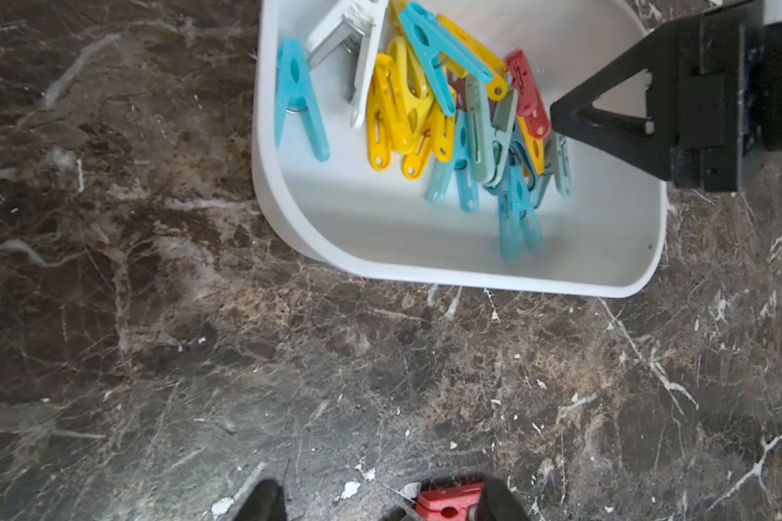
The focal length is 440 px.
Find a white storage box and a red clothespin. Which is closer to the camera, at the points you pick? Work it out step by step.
White storage box: pixel (356, 217), depth: about 23.2 cm
Red clothespin: pixel (534, 111), depth: about 28.1 cm
Compare the depths: 23.2 < 28.1
Closer to the camera: white storage box
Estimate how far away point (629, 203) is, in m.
0.28
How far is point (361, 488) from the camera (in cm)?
22.7
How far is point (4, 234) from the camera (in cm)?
16.3
